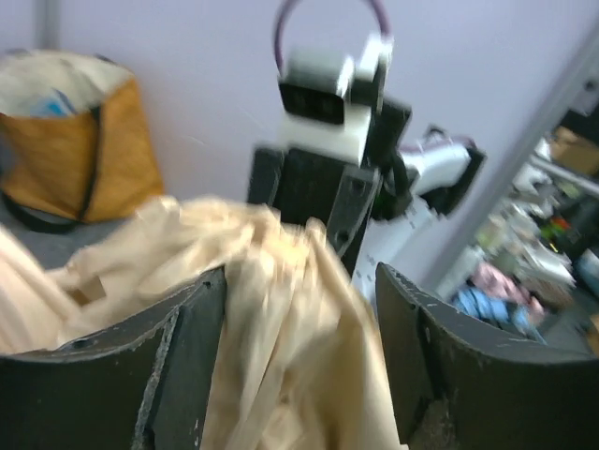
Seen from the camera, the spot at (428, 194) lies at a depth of 22.2 inches.
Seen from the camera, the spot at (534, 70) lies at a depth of 26.3 inches.
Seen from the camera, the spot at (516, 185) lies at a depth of 38.4 inches.
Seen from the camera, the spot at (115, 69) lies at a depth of 29.4 inches.
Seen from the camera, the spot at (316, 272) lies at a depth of 6.2 inches.
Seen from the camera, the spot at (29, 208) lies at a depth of 27.9 inches.
